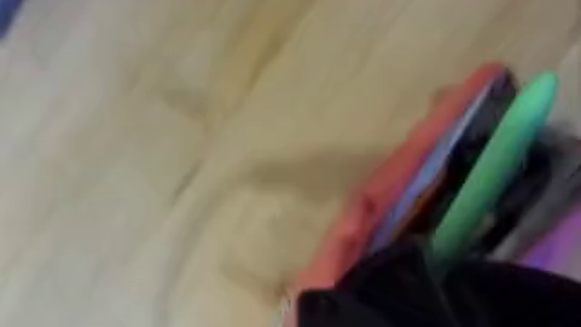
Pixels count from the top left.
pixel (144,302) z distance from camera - 391 millimeters
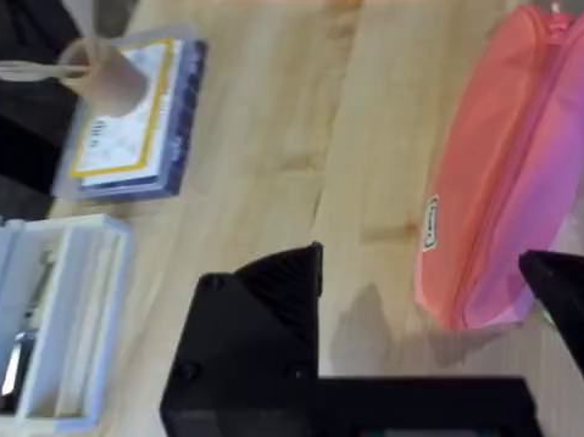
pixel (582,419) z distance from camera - 264 millimeters
